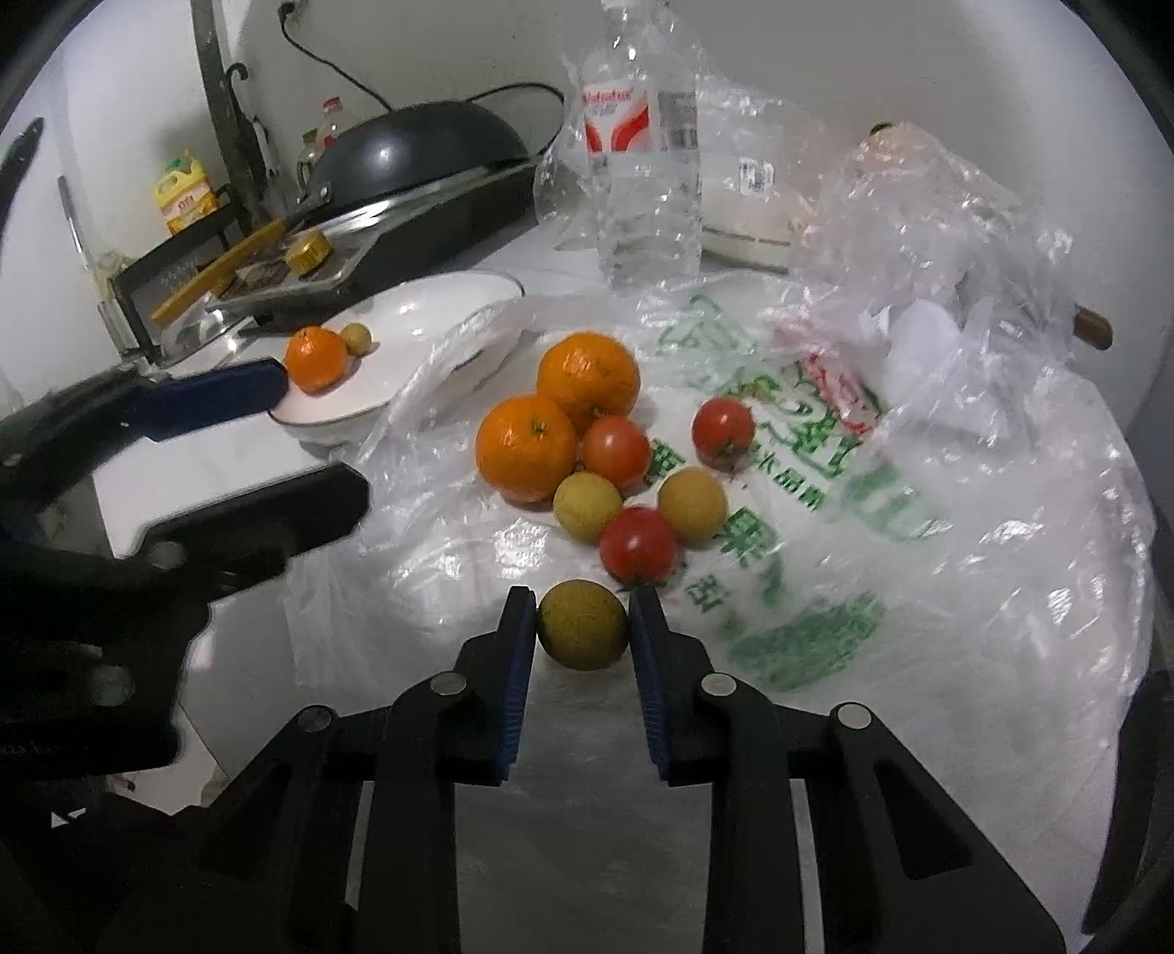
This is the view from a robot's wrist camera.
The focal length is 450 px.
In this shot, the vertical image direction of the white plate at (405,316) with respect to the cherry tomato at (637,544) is up.
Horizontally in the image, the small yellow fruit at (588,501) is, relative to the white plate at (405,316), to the right.
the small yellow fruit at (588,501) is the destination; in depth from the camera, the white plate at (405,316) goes closer
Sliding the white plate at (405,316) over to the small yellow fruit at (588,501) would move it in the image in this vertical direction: down.
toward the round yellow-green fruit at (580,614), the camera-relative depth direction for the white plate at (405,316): closer
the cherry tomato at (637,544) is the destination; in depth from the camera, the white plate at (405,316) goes closer
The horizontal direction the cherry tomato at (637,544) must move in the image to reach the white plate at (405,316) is left.
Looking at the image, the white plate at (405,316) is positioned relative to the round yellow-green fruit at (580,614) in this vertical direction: up.
